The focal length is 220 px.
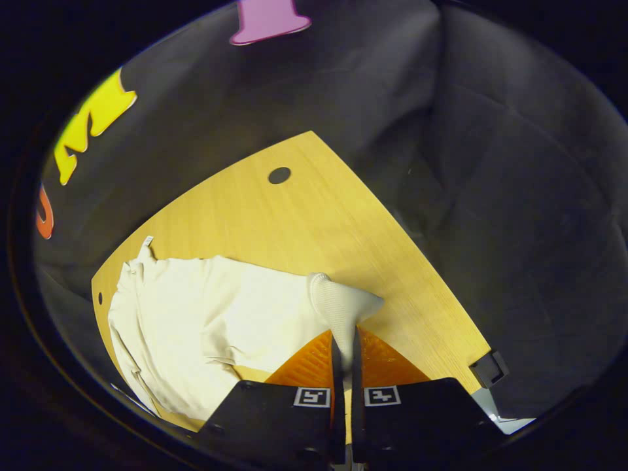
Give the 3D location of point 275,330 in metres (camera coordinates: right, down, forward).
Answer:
(-0.063, 0.160, 0.283)

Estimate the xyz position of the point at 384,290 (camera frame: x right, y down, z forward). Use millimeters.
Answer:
(100, 90, 277)

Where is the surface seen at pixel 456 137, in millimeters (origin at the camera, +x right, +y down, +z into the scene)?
(367, -309, 407)

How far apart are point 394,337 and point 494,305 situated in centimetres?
54.0

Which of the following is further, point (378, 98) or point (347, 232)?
point (378, 98)

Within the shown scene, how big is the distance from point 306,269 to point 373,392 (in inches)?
10.52

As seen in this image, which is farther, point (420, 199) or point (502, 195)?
point (420, 199)

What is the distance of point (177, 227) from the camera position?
0.453 metres

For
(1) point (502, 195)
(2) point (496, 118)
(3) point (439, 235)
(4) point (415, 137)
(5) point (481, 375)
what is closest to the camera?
(5) point (481, 375)

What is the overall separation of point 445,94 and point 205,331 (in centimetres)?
81.4

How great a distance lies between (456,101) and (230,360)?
798 mm

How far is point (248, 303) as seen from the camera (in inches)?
12.44

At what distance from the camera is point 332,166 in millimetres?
429

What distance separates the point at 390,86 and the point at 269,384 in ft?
2.069

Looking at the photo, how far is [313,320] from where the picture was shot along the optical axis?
0.911ft

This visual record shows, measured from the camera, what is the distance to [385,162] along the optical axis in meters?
0.643

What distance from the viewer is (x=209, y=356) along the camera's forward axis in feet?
0.880

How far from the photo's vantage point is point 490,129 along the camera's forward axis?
296 mm

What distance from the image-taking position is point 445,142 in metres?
0.459

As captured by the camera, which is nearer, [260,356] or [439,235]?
[260,356]

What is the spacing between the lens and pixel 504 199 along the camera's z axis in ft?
1.146

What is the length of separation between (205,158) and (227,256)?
1.013ft

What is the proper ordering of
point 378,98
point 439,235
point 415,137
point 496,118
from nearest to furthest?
1. point 496,118
2. point 378,98
3. point 415,137
4. point 439,235
